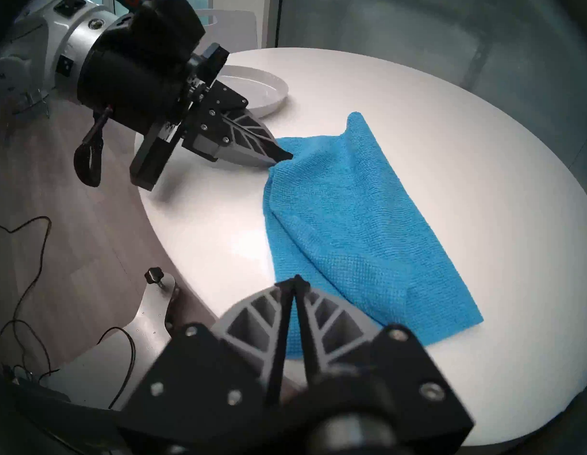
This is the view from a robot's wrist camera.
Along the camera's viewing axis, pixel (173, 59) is 13.1 centimeters out.
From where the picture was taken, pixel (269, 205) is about 18.4 centimeters away.
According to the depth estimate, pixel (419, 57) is 75.2 centimeters from the camera.
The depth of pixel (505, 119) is 50.9 centimeters.
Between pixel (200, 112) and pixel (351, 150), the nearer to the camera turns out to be pixel (200, 112).
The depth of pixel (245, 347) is 7.0 centimeters.
